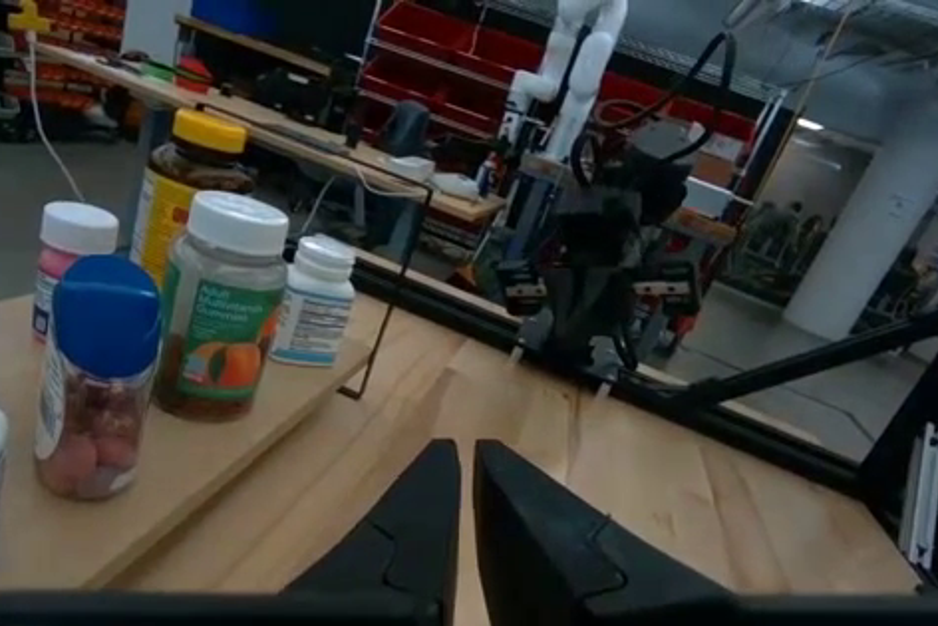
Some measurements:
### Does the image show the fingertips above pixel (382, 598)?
Yes.

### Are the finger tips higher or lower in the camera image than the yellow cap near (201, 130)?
In the camera image, the finger tips appear lower than the yellow cap near (201, 130).

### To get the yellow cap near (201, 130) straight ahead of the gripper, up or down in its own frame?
In gripper coordinates, the vertical direction toward the yellow cap near (201, 130) is up.

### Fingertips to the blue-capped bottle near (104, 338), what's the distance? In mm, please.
The blue-capped bottle near (104, 338) sits 190 mm from the gripper's fingertips.

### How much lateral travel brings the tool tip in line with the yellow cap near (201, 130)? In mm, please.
The lateral shift required before the jaws line up with the yellow cap near (201, 130) is 152 mm left.

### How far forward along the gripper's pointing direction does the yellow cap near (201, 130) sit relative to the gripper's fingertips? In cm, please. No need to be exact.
Along the tool axis, the yellow cap near (201, 130) sits beyond the tool tip by 35 cm.

